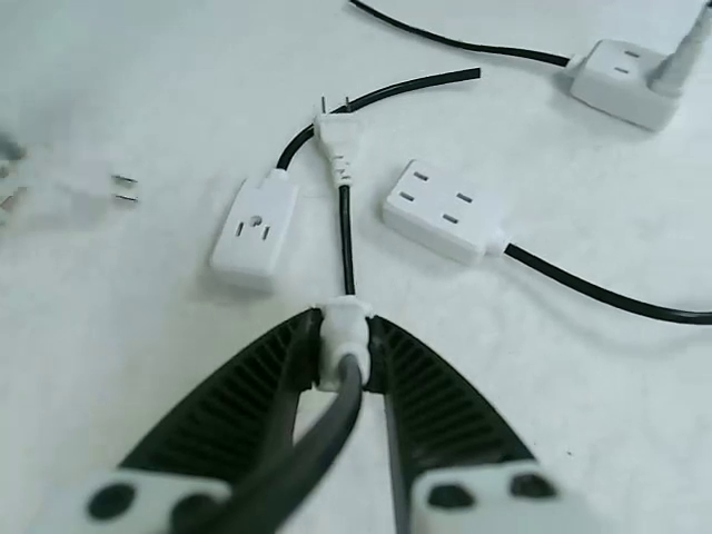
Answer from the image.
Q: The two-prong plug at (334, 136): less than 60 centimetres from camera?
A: Yes
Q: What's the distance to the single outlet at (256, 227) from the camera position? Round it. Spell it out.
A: Twenty-two centimetres
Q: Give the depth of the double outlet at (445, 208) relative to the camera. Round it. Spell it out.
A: Twenty-two centimetres
